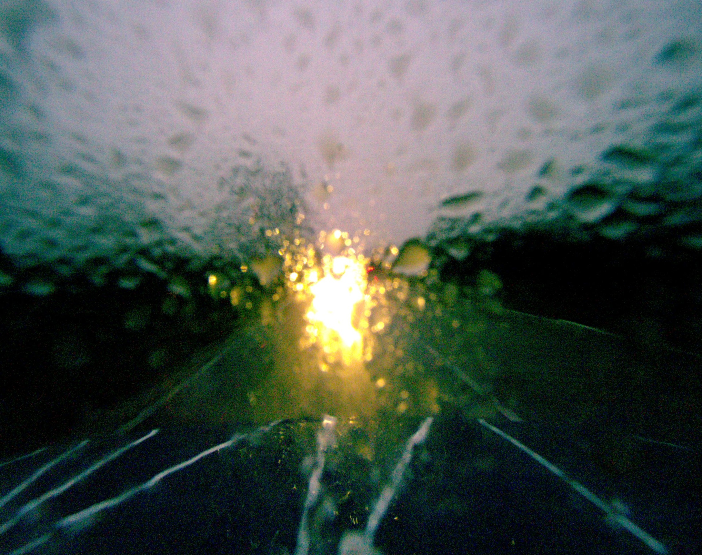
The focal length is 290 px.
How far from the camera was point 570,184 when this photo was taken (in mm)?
14880

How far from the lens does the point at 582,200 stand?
44.6 ft

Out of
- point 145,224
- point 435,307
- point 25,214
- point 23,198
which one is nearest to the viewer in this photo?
point 23,198

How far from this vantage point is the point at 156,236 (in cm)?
990

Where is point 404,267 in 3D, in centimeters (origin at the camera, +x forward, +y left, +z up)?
(4288, -757, 141)

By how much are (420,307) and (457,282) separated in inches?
458

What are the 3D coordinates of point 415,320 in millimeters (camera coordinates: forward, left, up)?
(9027, -1908, -1303)

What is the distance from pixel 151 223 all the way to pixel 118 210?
0.94 meters

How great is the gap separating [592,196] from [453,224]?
20.0 meters

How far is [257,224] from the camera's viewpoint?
2564 cm

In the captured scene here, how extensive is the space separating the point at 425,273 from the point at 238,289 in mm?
21316

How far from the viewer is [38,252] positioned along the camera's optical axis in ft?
22.4

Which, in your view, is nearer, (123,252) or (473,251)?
(123,252)

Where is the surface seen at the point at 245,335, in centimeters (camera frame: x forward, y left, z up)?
(774, 284, -156)

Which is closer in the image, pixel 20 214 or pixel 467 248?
pixel 20 214

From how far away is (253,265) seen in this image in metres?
23.5

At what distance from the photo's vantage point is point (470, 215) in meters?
31.9

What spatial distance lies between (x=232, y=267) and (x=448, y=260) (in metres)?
20.3

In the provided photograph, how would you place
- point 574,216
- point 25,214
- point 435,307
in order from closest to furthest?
1. point 25,214
2. point 435,307
3. point 574,216

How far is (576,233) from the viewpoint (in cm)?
1313

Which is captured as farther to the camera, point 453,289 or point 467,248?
point 467,248

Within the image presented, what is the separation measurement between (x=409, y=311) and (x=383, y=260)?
165 ft

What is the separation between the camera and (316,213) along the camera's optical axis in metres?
30.5
